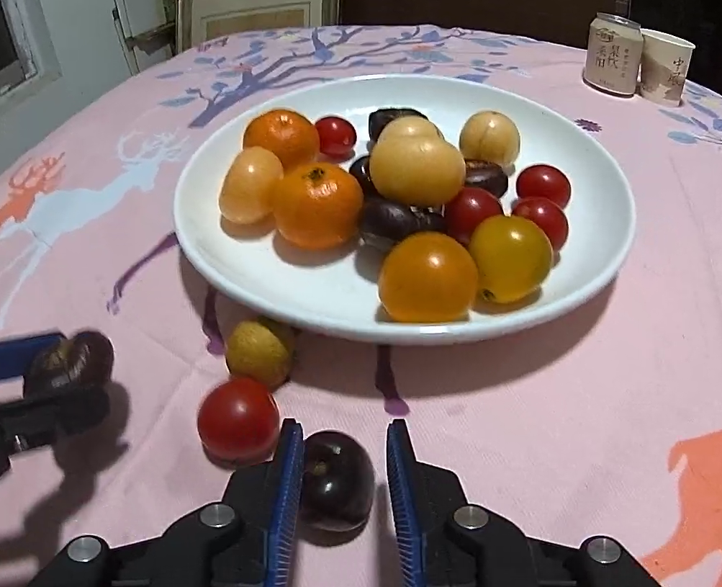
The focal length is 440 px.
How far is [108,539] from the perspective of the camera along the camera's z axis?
0.129m

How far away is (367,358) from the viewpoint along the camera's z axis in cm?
18.6

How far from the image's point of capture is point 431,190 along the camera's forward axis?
19.0cm

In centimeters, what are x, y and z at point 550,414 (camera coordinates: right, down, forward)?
(7.6, 4.7, 16.0)

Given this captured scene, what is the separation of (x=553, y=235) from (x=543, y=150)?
11.2 cm

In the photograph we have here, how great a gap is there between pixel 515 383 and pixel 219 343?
0.131 metres

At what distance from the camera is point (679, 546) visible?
11.2cm

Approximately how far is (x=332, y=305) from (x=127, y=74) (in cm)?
160.5

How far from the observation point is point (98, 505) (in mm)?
139

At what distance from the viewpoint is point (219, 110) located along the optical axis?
1.291 feet

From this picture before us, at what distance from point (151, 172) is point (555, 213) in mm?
295

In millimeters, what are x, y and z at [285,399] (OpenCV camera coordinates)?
(-30, 43, 174)

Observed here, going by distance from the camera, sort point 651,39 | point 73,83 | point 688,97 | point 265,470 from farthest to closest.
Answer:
point 73,83 → point 688,97 → point 651,39 → point 265,470

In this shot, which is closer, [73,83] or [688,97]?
[688,97]

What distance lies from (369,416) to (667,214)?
24.8cm

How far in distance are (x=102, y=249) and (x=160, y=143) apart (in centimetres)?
14.9

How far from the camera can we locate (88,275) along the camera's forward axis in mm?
237

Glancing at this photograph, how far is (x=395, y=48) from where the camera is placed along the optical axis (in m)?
0.512

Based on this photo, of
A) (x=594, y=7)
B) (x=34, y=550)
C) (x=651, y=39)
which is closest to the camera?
(x=34, y=550)

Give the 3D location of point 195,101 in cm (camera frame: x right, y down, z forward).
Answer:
(-17.6, -21.0, 42.4)

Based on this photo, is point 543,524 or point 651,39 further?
point 651,39

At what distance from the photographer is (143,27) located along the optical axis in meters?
1.282

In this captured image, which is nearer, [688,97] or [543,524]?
[543,524]
